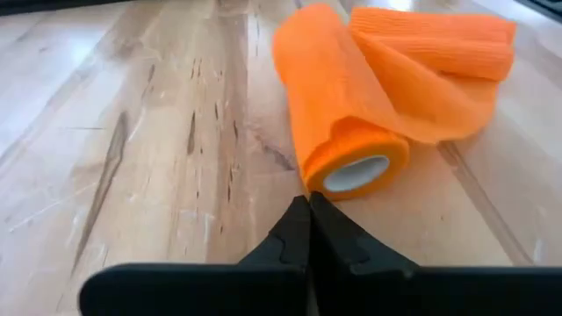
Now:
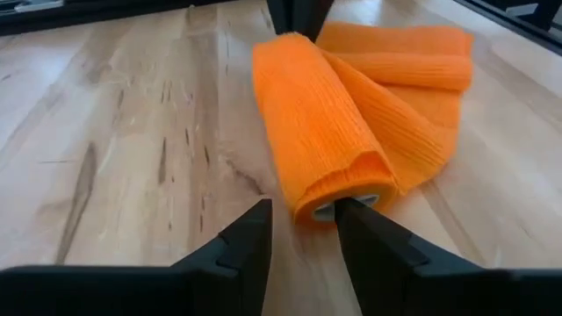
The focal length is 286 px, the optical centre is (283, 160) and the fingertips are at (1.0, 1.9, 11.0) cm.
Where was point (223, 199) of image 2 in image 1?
[251, 172]
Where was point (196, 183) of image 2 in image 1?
[224, 156]
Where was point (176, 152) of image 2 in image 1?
[205, 125]
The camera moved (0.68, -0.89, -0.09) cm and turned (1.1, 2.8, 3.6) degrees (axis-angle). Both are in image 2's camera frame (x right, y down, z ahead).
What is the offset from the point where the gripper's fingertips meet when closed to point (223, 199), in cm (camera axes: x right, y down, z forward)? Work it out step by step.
In image 1: (251, 172)
Lens distortion: small
Without the rotation = (251, 172) rotated by (-1.1, -2.8, -3.6) degrees = (238, 180)
Disparity in y = 180 - 199 = -19 px
Pixels from centre = 180 - 160 = 20 px
Depth = (focal length * move down - pixels from centre * move ahead) / disparity = (286 * (-0.89) - 20 * (-0.09)) / (-19) = (-254.54 - (-1.8)) / (-19) = -252.74 / (-19) = 13.3 cm
Right of the camera = (x - centre x) * depth / focal length = (223 - 283) * 13.3 / 286 = -2.8 cm
Down from the camera = (y - centre y) * depth / focal length = (199 - 160) * 13.3 / 286 = 1.8 cm
From the fingertips = (right, down, depth) - fingertips = (-2.8, 1.8, 13.3) - (1.0, 1.9, 11.0) = (-3.8, -0.1, 2.3) cm
Between the fingers? no
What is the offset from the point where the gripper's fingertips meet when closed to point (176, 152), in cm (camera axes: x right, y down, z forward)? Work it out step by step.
In image 1: (205, 125)
Lens distortion: small
Without the rotation = (205, 125) rotated by (-1.1, -2.8, -3.6) degrees = (188, 136)
Disparity in y = 136 - 152 = -16 px
Pixels from centre = 136 - 160 = -24 px
Depth = (focal length * move down - pixels from centre * move ahead) / disparity = (286 * (-0.89) - (-24) * (-0.09)) / (-16) = (-254.54 - 2.16) / (-16) = -256.7 / (-16) = 16.0 cm
Right of the camera = (x - centre x) * depth / focal length = (176 - 283) * 16.0 / 286 = -6.0 cm
Down from the camera = (y - centre y) * depth / focal length = (152 - 160) * 16.0 / 286 = -0.4 cm
From the fingertips = (right, down, depth) - fingertips = (-6.0, -0.4, 16.0) - (1.0, 1.9, 11.0) = (-7.0, -2.3, 5.0) cm
Between the fingers? no
